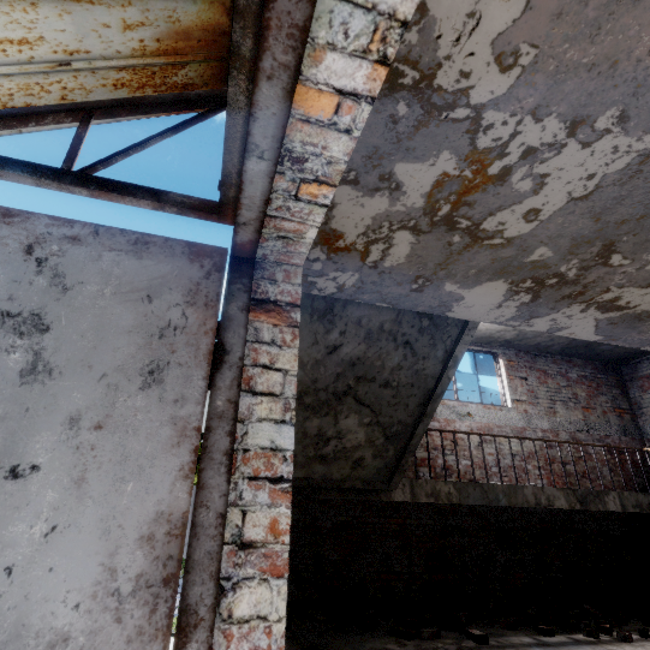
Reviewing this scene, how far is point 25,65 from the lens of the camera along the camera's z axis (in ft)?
5.22

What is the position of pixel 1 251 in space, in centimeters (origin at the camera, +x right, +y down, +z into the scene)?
(-105, -24, 120)

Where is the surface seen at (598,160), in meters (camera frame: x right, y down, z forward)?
(1.61, -0.97, 2.37)

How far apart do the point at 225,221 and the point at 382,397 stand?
333cm

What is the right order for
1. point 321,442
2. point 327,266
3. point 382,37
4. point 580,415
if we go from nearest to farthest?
point 382,37 < point 327,266 < point 321,442 < point 580,415

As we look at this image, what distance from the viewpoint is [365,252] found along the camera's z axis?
3.17 meters

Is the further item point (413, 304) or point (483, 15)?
point (413, 304)

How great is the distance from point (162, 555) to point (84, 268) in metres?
0.93

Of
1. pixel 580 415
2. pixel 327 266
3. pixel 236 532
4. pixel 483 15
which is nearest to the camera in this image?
pixel 236 532

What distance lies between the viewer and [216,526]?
1.09 meters

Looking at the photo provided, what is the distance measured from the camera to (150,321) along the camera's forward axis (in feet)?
4.12

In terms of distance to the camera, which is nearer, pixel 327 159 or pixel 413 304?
pixel 327 159

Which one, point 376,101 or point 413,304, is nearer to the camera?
point 376,101

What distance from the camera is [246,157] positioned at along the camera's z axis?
110 centimetres

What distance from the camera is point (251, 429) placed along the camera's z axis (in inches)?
50.1

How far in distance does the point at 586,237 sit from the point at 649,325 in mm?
2056

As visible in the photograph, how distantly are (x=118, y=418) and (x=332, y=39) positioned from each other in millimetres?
1124

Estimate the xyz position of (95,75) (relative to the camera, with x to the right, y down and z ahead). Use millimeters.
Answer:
(-1063, -1151, 1763)

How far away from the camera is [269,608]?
1.07m

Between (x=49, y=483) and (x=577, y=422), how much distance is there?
10.8 meters

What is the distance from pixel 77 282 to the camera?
48.6 inches

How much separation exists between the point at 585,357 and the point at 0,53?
463 inches

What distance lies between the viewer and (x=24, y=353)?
1.10 m
